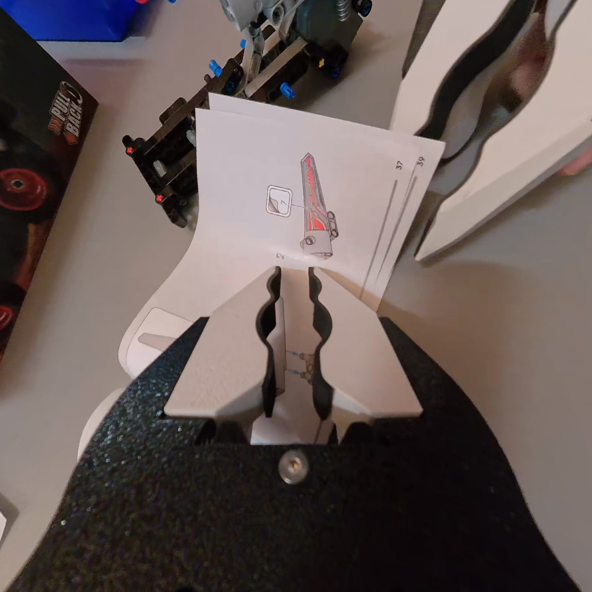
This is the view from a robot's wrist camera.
At what distance from the camera does the point at [367, 362] appear?
Options: 7.8 centimeters | 16.2 centimeters
Answer: 7.8 centimeters
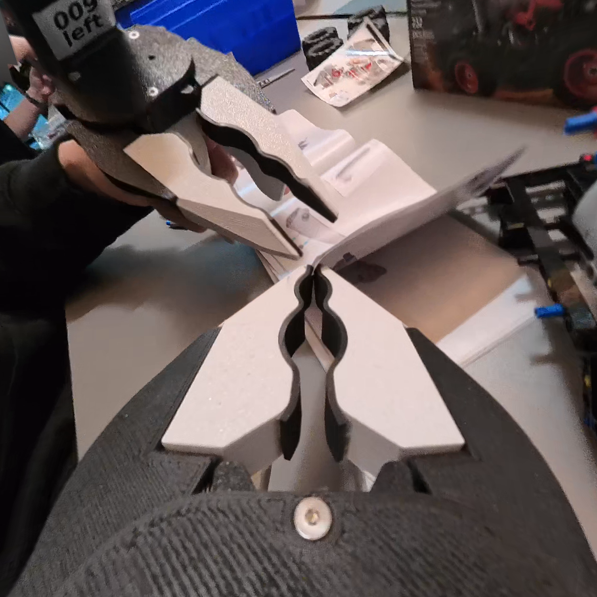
At what distance from the camera does the point at [372, 39] appear?
Options: 40.5 centimeters | 76.6 centimeters
Answer: 40.5 centimeters
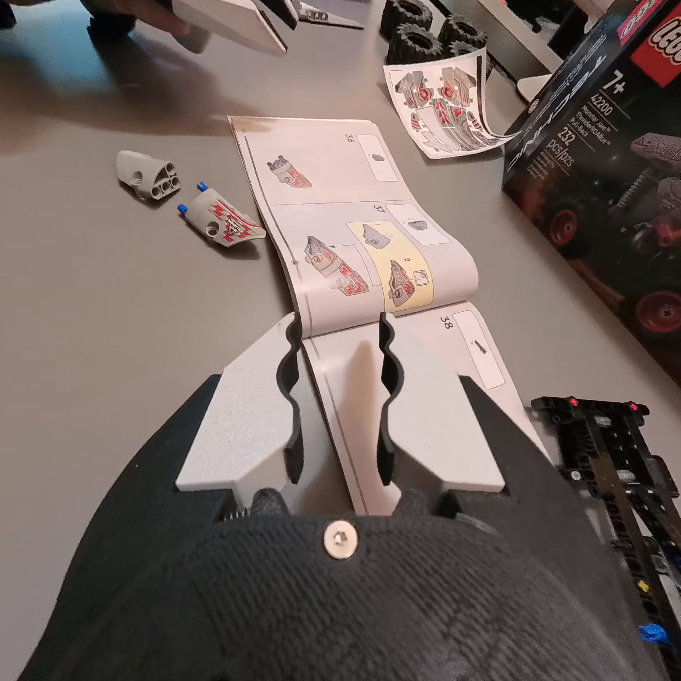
At what distance from the camera does the point at [423, 204] appear?
Options: 11.8 centimeters | 23.9 centimeters
Answer: 23.9 centimeters
